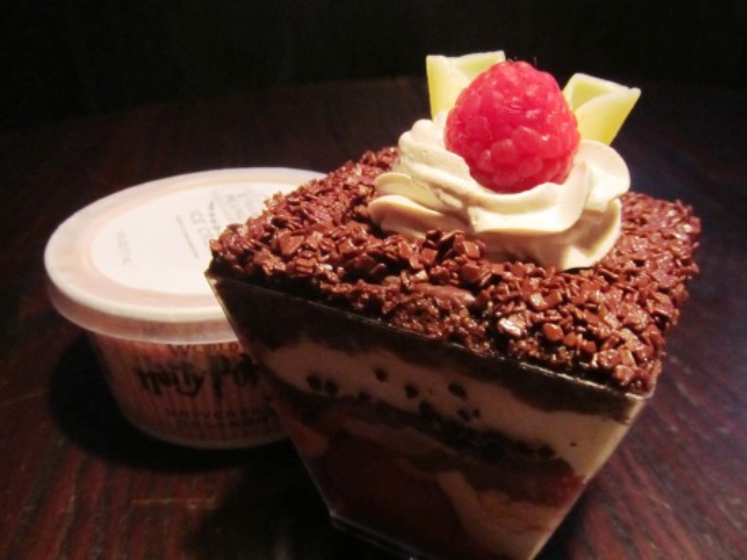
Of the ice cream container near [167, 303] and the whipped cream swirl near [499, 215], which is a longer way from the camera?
The ice cream container
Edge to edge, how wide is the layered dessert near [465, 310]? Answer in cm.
7.2 cm
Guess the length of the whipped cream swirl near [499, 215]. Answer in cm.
4.3 cm
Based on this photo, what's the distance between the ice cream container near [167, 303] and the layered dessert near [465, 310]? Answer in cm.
7.8 cm
